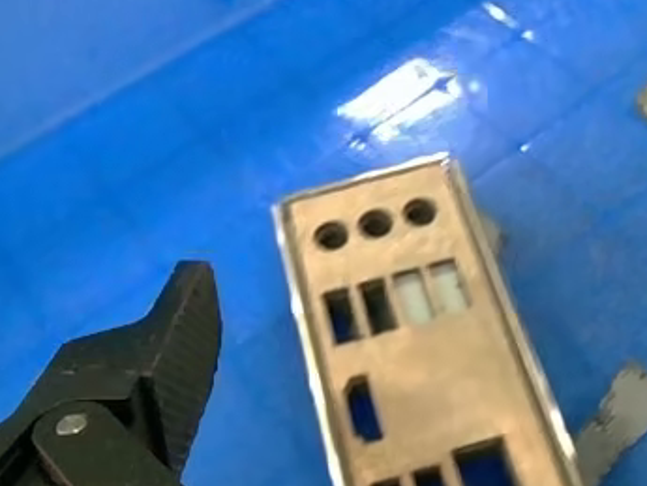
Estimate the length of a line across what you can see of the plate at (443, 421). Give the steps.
Real size ≈ 5.4 cm
Edges: (326, 445), (546, 385)
Size in the image = √((546 − 326)² + (445 − 385)²) = 228 px
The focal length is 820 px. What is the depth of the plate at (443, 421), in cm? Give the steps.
Distance from the camera = focal length × real size ÷ size in the image = 820 × 5.4 ÷ 228 = 19.4 cm
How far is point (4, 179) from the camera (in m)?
0.255
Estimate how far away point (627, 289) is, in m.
0.225
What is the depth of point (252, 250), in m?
0.240
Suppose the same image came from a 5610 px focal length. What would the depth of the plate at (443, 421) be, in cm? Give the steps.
Distance from the camera = focal length × real size ÷ size in the image = 5610 × 5.4 ÷ 228 = 132.9 cm
